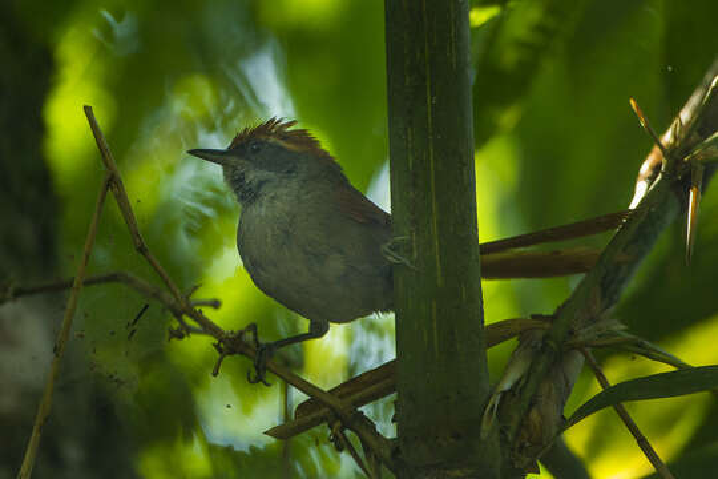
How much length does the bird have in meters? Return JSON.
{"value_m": 0.148}

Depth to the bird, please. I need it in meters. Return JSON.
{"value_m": 0.403}

